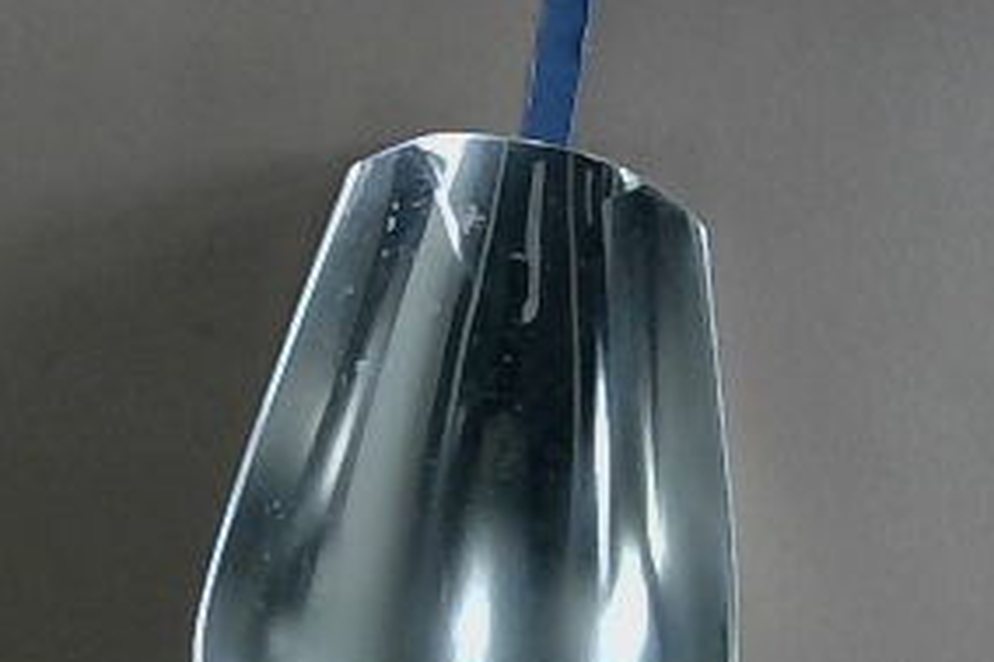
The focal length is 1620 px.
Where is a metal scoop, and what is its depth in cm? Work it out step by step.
Pixel: (463, 625)
Opposite edges: (201, 619), (733, 619)
Apparent size = 733 - 201 = 532 px
True size: about 9.9 cm
Distance from the camera = focal length * true size / apparent size = 1620 * 9.9 / 532 = 30.1 cm
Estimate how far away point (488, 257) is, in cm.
31.7
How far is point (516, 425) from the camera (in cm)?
31.0
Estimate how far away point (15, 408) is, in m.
0.332
